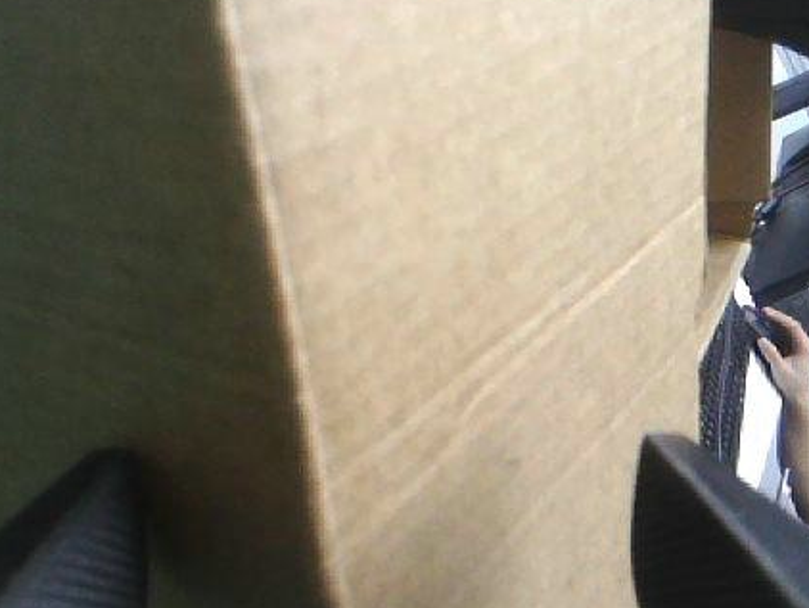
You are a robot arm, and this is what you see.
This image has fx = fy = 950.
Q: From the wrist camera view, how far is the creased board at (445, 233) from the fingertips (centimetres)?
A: 3.6 cm
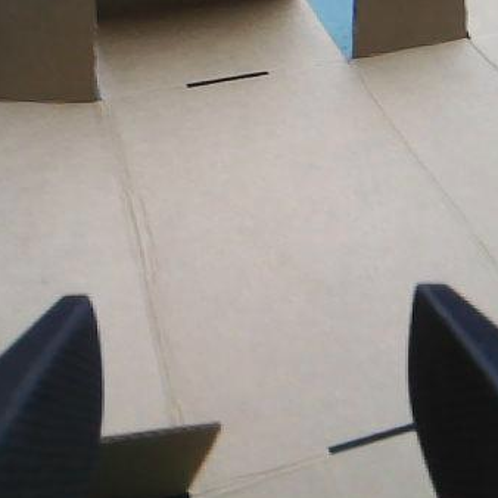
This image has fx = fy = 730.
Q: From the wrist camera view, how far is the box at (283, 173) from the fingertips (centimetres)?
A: 31.6 cm
